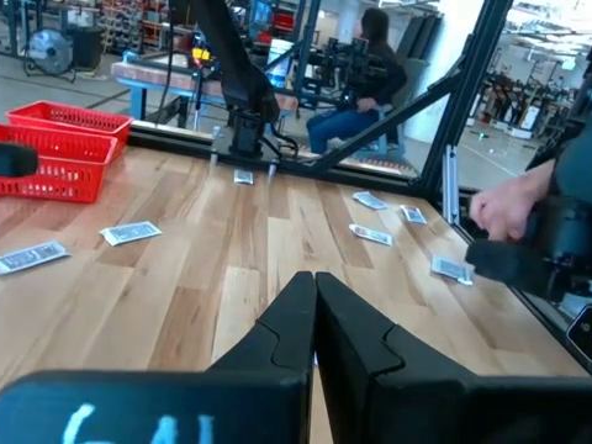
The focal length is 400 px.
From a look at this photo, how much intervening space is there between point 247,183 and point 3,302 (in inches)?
16.57

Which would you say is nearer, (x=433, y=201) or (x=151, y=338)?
(x=151, y=338)

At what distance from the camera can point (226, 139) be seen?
2.464 ft

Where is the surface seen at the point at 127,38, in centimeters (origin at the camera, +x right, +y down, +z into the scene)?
(-159.2, -173.1, 371.4)

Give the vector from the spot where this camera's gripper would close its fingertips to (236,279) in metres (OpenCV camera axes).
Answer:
(-0.069, 0.040, 0.307)

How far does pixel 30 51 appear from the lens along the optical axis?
362.1 cm

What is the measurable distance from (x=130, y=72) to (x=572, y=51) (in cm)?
366.1

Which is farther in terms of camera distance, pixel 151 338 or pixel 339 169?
pixel 339 169

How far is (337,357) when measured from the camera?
79mm

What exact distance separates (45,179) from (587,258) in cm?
53.6

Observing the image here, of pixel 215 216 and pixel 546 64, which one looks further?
pixel 546 64

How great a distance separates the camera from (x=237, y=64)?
24.38 inches

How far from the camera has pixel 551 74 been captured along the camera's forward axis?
11.648 ft

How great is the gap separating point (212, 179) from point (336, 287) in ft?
1.950

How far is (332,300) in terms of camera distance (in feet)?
0.283

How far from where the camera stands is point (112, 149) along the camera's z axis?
560 mm

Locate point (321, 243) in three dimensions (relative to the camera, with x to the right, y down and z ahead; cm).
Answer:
(3.3, 2.9, 53.6)

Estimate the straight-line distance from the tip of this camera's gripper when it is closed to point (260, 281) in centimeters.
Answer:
32.1

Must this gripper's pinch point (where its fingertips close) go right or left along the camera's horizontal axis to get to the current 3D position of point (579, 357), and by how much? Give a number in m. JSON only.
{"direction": "right", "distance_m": 0.289}

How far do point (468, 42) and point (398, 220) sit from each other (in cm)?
34.7

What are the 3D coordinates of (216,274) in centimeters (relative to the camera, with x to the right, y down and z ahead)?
(-8.4, 5.5, 41.8)

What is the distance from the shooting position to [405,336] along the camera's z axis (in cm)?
7.1

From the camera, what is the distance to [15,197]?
46.0 cm

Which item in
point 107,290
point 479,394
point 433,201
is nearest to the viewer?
point 479,394

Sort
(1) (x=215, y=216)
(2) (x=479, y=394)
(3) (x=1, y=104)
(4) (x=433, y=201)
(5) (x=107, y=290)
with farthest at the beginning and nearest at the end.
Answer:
(3) (x=1, y=104) > (4) (x=433, y=201) > (1) (x=215, y=216) > (5) (x=107, y=290) > (2) (x=479, y=394)

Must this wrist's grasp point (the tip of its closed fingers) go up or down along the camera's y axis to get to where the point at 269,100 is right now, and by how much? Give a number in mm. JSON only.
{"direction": "up", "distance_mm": 233}

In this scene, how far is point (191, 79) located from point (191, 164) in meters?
1.090
